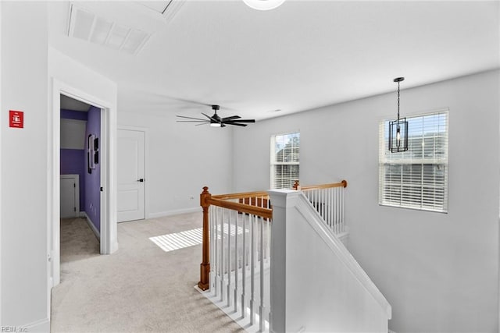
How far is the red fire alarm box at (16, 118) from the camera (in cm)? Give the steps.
Opposite edges: (16, 110), (16, 128)
True span ≈ 12.2 cm
Span in pixels = 128 - 110 = 18 px
Focal length ≈ 230 px
Distance from the camera = focal length × true span / span in pixels = 230 × 12.2 / 18 = 155.9 cm
